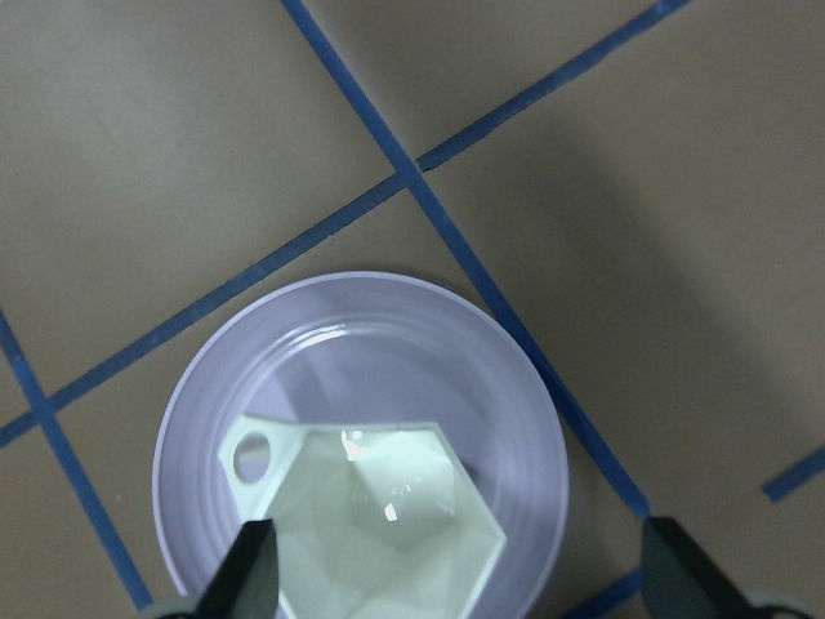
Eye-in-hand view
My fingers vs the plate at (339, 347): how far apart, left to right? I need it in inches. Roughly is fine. Left: 2 inches
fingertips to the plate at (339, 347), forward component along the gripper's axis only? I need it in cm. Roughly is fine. 15 centimeters
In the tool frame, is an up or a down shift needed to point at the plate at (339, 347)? Up
